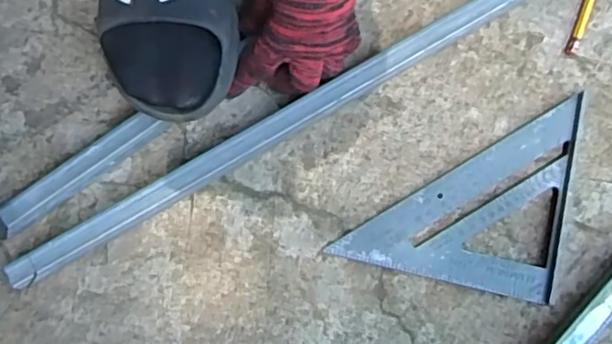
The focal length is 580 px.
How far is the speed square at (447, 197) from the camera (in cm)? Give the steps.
Endpoints: (323, 249), (560, 247)
True size ≈ 19.4 cm
Size in pixels = √((560 - 323)² + (249 - 247)²) = 237 px
Distance = focal length · true size / size in pixels = 580 · 19.4 / 237 = 47.5 cm
